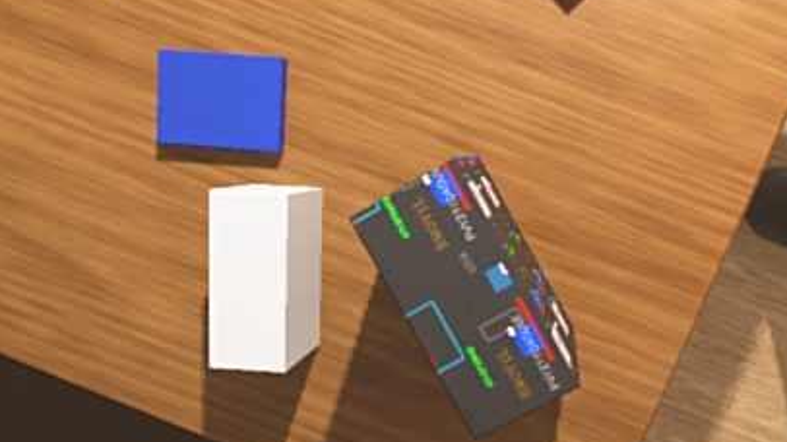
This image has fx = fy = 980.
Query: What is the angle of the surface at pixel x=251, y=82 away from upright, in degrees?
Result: 90
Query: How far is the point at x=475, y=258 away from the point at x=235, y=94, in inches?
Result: 7
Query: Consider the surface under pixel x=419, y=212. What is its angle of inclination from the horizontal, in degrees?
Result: 0
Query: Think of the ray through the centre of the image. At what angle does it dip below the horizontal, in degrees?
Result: 80
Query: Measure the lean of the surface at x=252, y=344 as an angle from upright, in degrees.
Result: 90
